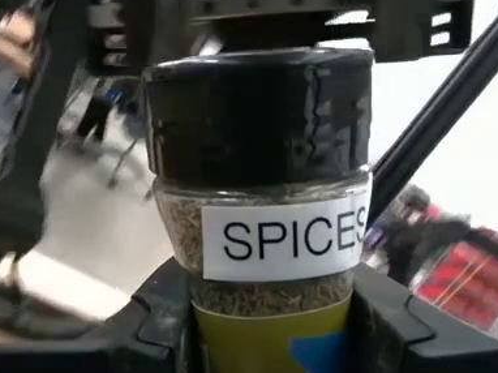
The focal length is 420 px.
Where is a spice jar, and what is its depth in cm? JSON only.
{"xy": [260, 114], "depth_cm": 6.6}
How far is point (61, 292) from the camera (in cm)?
61.6
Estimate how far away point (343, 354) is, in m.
0.079
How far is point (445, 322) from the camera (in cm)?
6.4
